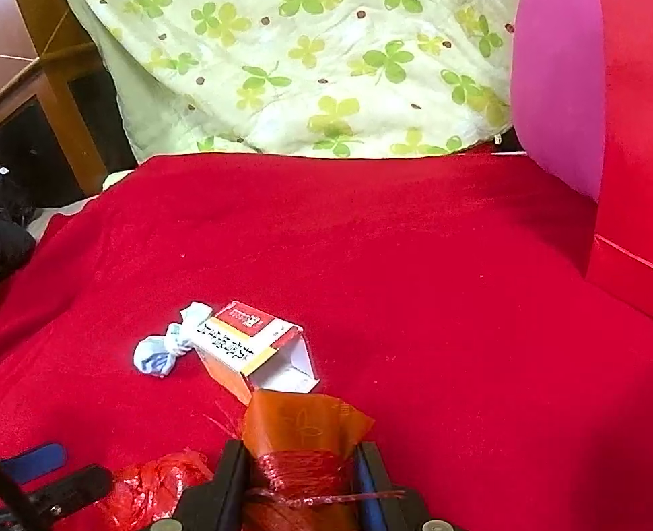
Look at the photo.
### What is the depth value of point column 329, row 354?
11.7 inches

### Find out if point column 543, row 64 is farther than 30 inches from the camera
Reply YES or NO.
NO

### If you measured from the camera, would point column 287, row 430 or point column 460, row 389 be closer?
point column 287, row 430

### What distance separates point column 331, row 79 from the camera?
30.6 inches

### distance from point column 329, row 354 to point column 331, row 79?
25.7 inches

### Which of point column 231, row 136 and point column 262, row 450 is at the front, depth-wise?
point column 262, row 450

